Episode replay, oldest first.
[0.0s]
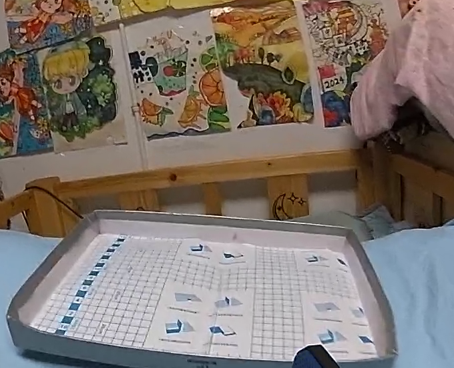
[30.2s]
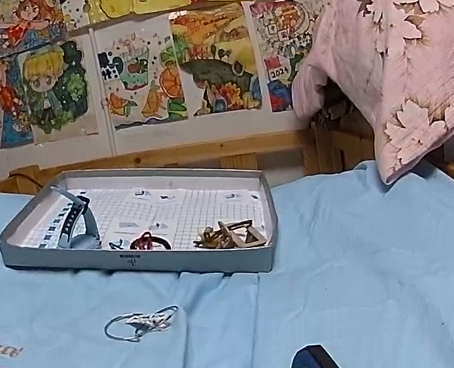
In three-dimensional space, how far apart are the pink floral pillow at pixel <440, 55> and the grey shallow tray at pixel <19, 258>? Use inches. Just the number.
26.0

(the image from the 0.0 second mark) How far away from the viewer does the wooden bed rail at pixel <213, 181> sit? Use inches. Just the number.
46.7

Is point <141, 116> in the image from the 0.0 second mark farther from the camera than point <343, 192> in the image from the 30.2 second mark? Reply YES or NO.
YES

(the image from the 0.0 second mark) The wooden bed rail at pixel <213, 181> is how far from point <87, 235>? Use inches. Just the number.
27.6

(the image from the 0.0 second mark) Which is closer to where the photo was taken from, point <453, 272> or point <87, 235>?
point <453, 272>

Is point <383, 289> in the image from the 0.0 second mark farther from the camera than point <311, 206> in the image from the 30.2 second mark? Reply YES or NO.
NO

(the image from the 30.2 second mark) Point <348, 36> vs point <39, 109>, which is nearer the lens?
point <348, 36>

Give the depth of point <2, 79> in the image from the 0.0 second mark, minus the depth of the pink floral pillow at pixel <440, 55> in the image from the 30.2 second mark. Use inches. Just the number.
25.8

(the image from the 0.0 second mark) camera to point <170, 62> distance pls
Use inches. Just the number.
46.1

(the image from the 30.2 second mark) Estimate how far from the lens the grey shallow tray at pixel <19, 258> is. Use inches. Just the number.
18.0

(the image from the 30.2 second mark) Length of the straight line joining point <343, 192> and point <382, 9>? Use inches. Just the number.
13.1

